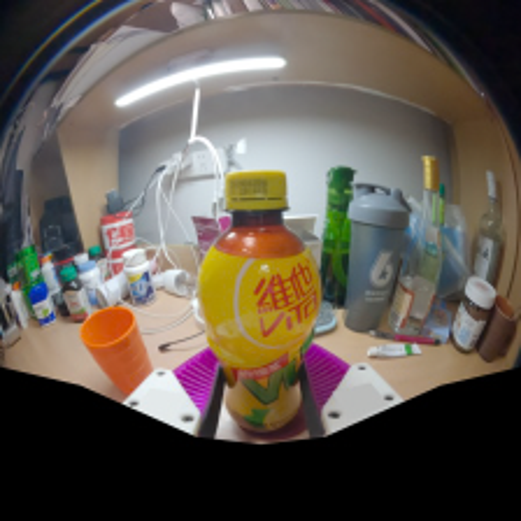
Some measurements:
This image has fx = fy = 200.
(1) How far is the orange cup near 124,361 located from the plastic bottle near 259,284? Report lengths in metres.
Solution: 0.179 m
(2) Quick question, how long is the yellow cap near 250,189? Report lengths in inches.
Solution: 1.0 in
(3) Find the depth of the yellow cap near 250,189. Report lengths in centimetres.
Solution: 7.9 cm
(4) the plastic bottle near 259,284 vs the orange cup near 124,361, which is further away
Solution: The orange cup
